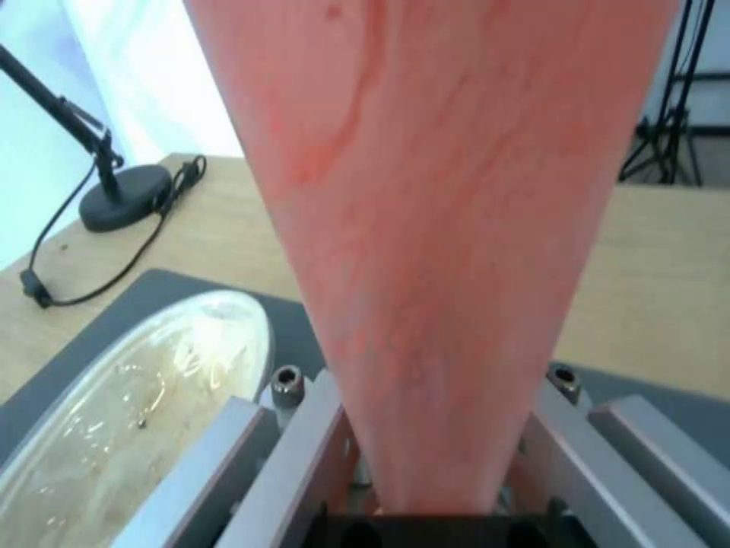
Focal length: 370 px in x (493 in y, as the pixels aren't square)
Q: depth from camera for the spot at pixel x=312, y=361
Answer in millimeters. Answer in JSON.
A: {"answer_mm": 343}
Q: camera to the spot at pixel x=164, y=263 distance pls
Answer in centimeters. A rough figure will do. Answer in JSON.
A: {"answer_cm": 50}
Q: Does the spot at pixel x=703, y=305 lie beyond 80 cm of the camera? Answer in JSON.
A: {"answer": false}
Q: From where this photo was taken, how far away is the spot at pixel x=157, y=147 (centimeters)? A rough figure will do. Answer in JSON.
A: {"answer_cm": 82}
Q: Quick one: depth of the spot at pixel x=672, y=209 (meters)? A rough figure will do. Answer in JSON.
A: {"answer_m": 0.41}
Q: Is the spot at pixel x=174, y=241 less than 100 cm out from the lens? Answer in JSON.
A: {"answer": true}
